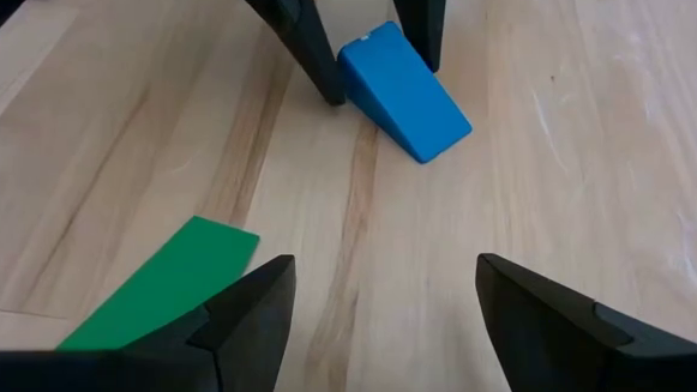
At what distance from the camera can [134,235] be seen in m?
0.15

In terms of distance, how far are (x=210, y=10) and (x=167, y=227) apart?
0.14 metres

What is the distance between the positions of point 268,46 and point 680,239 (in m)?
0.20

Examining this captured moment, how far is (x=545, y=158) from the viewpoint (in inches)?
6.14

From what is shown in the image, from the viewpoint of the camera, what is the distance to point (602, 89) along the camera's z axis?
0.17 m

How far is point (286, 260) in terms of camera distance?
10.1 cm

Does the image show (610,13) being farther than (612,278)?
Yes

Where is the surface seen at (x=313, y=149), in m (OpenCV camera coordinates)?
(-0.015, -0.020, 0.166)

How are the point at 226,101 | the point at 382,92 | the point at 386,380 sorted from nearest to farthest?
the point at 386,380, the point at 382,92, the point at 226,101

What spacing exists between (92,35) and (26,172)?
9.2cm

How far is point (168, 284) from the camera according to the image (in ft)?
0.42

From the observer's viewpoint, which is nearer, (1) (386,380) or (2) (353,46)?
(1) (386,380)

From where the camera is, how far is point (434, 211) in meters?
0.15

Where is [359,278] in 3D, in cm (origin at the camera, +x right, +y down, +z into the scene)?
(0.4, 2.9, 13.5)

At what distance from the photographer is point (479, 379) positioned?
116 millimetres

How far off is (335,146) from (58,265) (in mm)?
115

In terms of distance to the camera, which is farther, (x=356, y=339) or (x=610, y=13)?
(x=610, y=13)

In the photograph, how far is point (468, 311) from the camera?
12.7 cm

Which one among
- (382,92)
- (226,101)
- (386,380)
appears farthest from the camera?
(226,101)

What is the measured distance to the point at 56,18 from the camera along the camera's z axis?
0.23 m

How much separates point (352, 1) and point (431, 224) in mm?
143

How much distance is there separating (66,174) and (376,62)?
0.459 feet

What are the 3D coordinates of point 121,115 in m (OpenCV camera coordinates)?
(-0.107, -0.038, 0.183)
